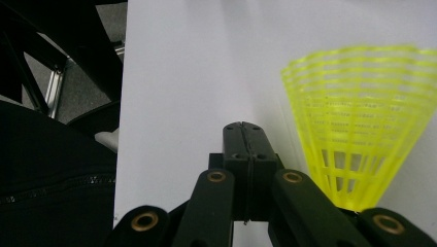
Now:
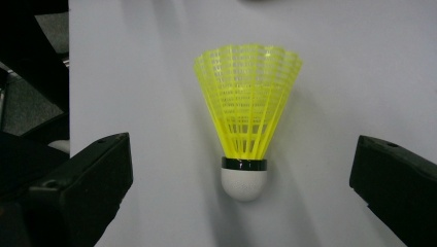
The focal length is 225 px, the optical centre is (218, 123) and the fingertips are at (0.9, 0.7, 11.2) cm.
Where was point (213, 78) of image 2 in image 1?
[319, 92]
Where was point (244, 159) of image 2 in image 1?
[349, 210]
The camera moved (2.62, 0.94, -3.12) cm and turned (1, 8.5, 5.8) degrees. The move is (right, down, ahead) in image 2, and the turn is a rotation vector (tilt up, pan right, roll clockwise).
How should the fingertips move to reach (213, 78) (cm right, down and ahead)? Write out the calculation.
Match in image 1: (319, 92)
Lens distortion: small
Without the rotation = (319, 92) rotated by (-1, -8.5, -5.8) degrees = (278, 90)
Parallax in x = 278 - 213 = 65 px
Pixels from centre = 278 - 218 = 60 px
Depth = (focal length * move right - pixels from centre * move ahead) / parallax = (225 * 2.62 - 60 * (-3.12)) / 65 = (589.5 - (-187.2)) / 65 = 776.7 / 65 = 11.9 cm
Right of the camera = (x - centre x) * depth / focal length = (213 - 218) * 11.9 / 225 = -0.3 cm
Down from the camera = (y - centre y) * depth / focal length = (78 - 123) * 11.9 / 225 = -2.4 cm
Offset = (right, down, depth) - fingertips = (-0.3, -2.4, 11.9) - (0.9, 0.7, 11.2) = (-1.2, -3.1, 0.7) cm
Between the fingers? no
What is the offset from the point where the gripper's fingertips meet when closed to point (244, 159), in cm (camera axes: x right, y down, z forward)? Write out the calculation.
Match in image 1: (349, 210)
Lens distortion: small
Without the rotation = (349, 210) rotated by (-1, -8.5, -5.8) degrees = (316, 197)
Parallax in x = 316 - 244 = 72 px
Pixels from centre = 316 - 218 = 98 px
Depth = (focal length * move right - pixels from centre * move ahead) / parallax = (225 * 2.62 - 98 * (-3.12)) / 72 = (589.5 - (-305.76)) / 72 = 895.26 / 72 = 12.4 cm
Right of the camera = (x - centre x) * depth / focal length = (244 - 218) * 12.4 / 225 = 1.4 cm
Down from the camera = (y - centre y) * depth / focal length = (159 - 123) * 12.4 / 225 = 2.0 cm
Offset = (right, down, depth) - fingertips = (1.4, 2.0, 12.4) - (0.9, 0.7, 11.2) = (0.5, 1.3, 1.2) cm
Between the fingers? maybe
